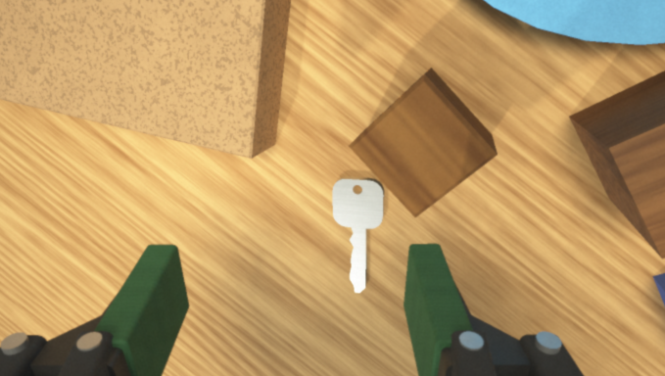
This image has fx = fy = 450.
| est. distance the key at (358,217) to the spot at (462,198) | 42 mm |
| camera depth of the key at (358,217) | 187 mm |
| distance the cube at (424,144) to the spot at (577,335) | 109 mm |
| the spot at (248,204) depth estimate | 203 mm |
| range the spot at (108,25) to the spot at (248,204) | 88 mm |
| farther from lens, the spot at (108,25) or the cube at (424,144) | The spot at (108,25) |
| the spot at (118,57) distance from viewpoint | 168 mm |
